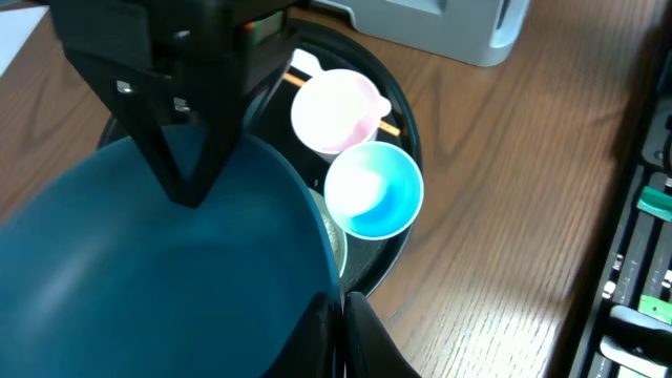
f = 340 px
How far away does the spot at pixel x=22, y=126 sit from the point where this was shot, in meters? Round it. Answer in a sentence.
The z-distance from the camera to the spot at pixel x=22, y=126 is 0.43 m.
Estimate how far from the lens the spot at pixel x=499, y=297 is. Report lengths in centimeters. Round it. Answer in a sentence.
Along the camera's viewing axis, the spot at pixel x=499, y=297 is 32 cm out.
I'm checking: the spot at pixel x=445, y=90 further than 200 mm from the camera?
yes
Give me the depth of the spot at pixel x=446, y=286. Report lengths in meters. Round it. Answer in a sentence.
The camera is separated from the spot at pixel x=446, y=286 by 0.33 m.
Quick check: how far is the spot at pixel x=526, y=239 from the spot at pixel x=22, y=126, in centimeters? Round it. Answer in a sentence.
The straight-line distance between the spot at pixel x=526, y=239 and the spot at pixel x=22, y=126 is 61 cm.
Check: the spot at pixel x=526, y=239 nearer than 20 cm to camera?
no
